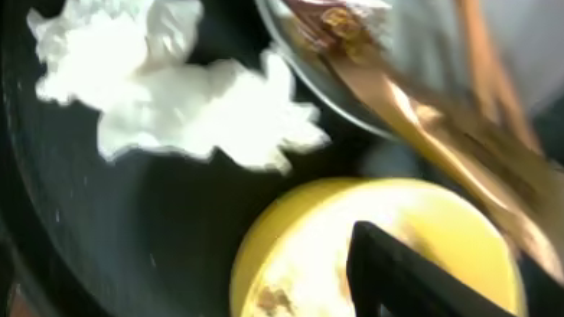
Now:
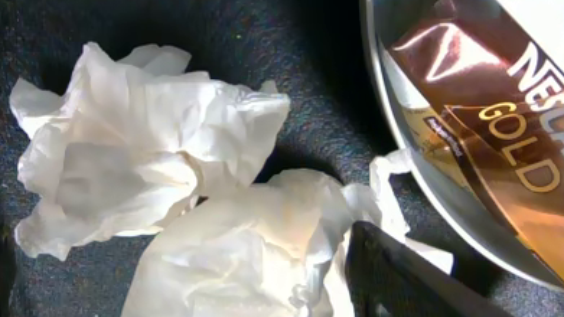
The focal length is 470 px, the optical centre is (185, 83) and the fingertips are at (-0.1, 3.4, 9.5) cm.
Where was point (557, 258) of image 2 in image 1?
[373, 100]
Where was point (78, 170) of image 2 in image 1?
[74, 45]
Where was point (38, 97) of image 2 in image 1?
[43, 17]
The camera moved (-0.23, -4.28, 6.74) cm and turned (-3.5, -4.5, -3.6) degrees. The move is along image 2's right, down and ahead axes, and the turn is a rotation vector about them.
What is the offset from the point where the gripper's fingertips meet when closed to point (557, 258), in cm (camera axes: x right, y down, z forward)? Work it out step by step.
In image 1: (373, 100)
Lens distortion: small
With the camera's turn undone = (373, 100) rotated by (3.5, 4.5, 3.6) degrees = (416, 85)
Shift in y = 85 − 258 = -173 px
Pixels from centre = 85 − 83 = 2 px
Depth = (focal length × move down − pixels from centre × move ahead) ÷ shift = (470 × (-4.28) − 2 × 6.74) ÷ (-173) = (-2011.6 − 13.48) ÷ (-173) = -2025.08 ÷ (-173) = 11.7 cm
Right of the camera = (x − centre x) × depth ÷ focal length = (557 − 185) × 11.7 ÷ 470 = 9.3 cm
Down from the camera = (y − centre y) × depth ÷ focal length = (258 − 83) × 11.7 ÷ 470 = 4.4 cm
From the fingertips = (right, down, depth) − fingertips = (9.3, 4.4, 11.7) − (-0.1, 3.4, 9.5) = (9.4, 1.0, 2.2) cm
Between the fingers? no
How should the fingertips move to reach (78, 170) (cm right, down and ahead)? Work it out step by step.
In image 1: (74, 45)
Lens distortion: small
With the camera's turn undone = (74, 45) rotated by (3.5, 4.5, 3.6) degrees = (115, 11)
Shift in y = 11 − 170 = -159 px
Pixels from centre = 11 − 83 = -72 px
Depth = (focal length × move down − pixels from centre × move ahead) ÷ shift = (470 × (-4.28) − (-72) × 6.74) ÷ (-159) = (-2011.6 − (-485.28)) ÷ (-159) = -1526.32 ÷ (-159) = 9.6 cm
Right of the camera = (x − centre x) × depth ÷ focal length = (78 − 185) × 9.6 ÷ 470 = -2.2 cm
Down from the camera = (y − centre y) × depth ÷ focal length = (170 − 83) × 9.6 ÷ 470 = 1.8 cm
From the fingertips = (right, down, depth) − fingertips = (-2.2, 1.8, 9.6) − (-0.1, 3.4, 9.5) = (-2.1, -1.6, 0.1) cm
Between the fingers? maybe
